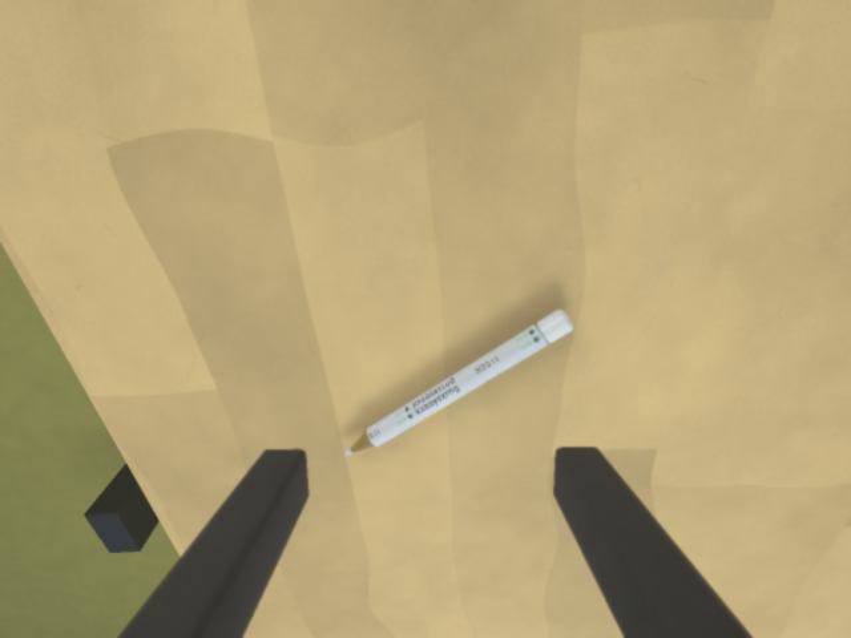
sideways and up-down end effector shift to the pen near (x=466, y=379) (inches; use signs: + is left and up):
-0.5, 0.5
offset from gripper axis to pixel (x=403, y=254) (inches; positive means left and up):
0.3, 2.2
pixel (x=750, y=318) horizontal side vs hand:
right
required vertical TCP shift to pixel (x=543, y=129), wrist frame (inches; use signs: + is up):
3.6
